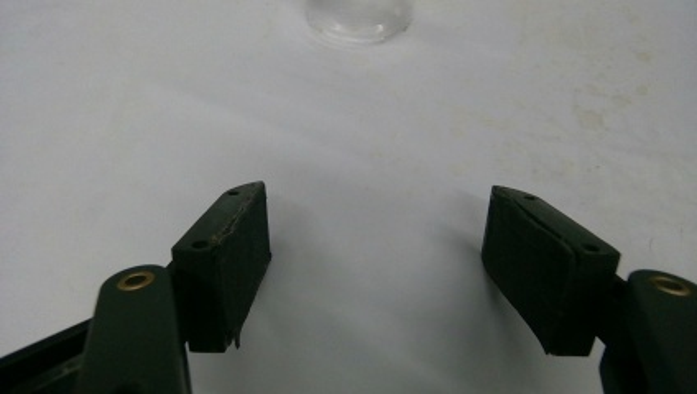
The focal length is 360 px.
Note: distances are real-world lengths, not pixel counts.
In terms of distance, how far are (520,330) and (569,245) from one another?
1.72 inches

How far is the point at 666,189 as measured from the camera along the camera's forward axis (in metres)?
0.119

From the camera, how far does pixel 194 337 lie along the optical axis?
0.066 meters

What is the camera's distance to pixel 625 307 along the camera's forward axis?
0.190 ft

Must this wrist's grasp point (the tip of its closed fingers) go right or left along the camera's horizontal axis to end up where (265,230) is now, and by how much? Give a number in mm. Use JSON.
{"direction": "left", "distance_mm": 30}

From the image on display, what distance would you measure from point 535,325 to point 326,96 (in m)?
0.102

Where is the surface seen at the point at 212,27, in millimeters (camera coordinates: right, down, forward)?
(-59, -74, 154)

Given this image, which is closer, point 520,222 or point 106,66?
point 520,222

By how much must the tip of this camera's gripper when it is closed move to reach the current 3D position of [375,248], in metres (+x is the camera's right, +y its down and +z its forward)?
(-0.001, 0.009, -0.006)

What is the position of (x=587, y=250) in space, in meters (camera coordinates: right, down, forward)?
(0.042, 0.009, 0.062)

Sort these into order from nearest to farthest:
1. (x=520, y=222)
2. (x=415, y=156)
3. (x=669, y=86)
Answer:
(x=520, y=222) → (x=415, y=156) → (x=669, y=86)

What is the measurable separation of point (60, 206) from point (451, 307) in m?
0.122

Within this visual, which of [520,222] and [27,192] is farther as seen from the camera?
[27,192]

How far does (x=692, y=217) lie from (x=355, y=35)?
0.452 feet

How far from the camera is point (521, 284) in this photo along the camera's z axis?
0.077 metres

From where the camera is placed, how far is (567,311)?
0.064 metres

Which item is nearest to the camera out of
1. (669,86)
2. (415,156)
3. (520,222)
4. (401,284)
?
(520,222)

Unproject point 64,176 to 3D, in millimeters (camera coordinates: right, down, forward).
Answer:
(-93, -7, 116)

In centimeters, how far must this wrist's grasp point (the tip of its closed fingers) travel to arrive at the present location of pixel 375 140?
3.0

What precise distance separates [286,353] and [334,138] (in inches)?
2.79

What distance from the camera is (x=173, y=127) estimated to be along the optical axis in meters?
0.127

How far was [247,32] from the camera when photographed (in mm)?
153

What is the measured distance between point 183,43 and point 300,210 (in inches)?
3.73

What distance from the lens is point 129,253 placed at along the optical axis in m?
0.104

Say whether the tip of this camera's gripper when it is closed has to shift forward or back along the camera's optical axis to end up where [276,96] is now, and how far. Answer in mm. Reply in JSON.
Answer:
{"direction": "forward", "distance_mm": 23}

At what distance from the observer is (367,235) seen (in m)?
0.108
